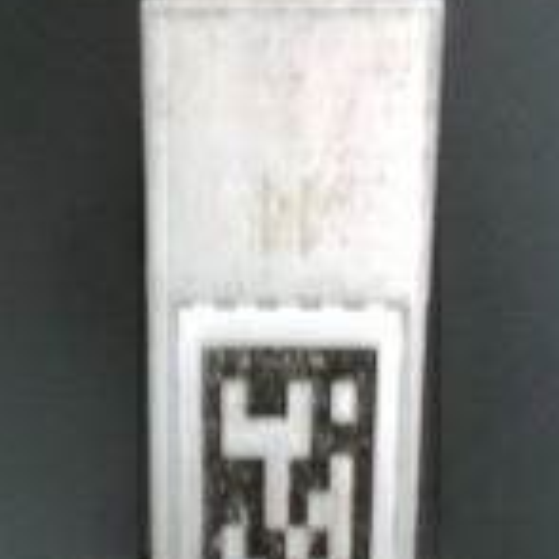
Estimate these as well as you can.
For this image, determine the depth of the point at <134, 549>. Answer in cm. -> About 12.9 centimetres
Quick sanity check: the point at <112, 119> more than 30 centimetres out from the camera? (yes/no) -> No
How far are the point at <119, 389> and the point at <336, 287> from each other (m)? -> About 0.068 metres
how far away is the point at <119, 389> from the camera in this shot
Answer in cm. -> About 12.6 centimetres
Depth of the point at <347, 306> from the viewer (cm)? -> About 7.4 centimetres
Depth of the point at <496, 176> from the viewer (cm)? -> About 12.0 centimetres
